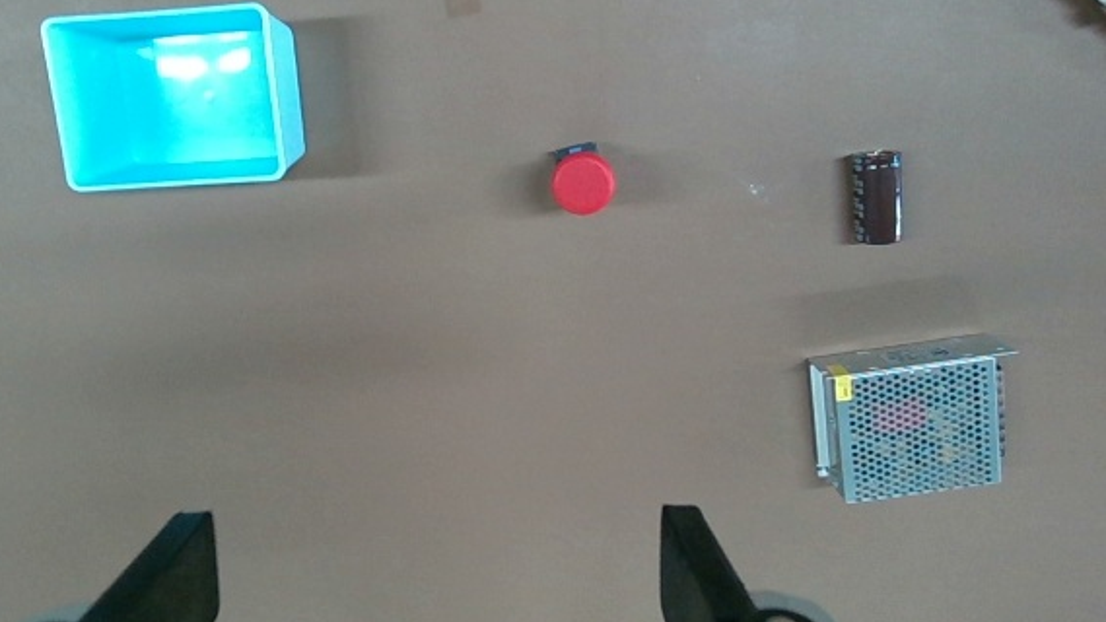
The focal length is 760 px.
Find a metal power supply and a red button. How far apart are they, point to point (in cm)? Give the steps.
Metal power supply: at (908, 418), depth ≈ 52.6 cm
Red button: at (586, 183), depth ≈ 46.2 cm
Offset in the image plane ≈ 28.5 cm
Depth offset = 52.6 - 46.2 = 6.4 cm
Total distance = √(offset in the image plane² + depth offset²) = √(28.5² + 6.4²) = 29.2 cm
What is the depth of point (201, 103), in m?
0.538
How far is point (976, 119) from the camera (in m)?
0.515
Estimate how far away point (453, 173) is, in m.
0.540
